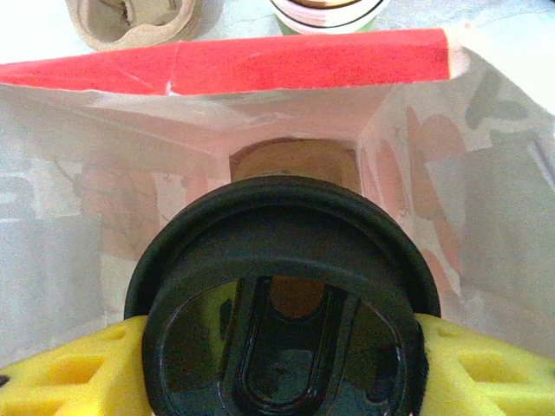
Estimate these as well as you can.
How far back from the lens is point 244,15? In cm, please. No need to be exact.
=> Around 31 cm.
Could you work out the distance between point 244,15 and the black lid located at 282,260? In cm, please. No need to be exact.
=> Around 31 cm.
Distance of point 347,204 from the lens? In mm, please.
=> Around 83 mm.
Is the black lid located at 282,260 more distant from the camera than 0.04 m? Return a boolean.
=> True
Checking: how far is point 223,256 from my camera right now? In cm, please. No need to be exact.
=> Around 7 cm.
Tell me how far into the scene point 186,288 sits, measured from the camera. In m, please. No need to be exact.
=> Around 0.07 m.
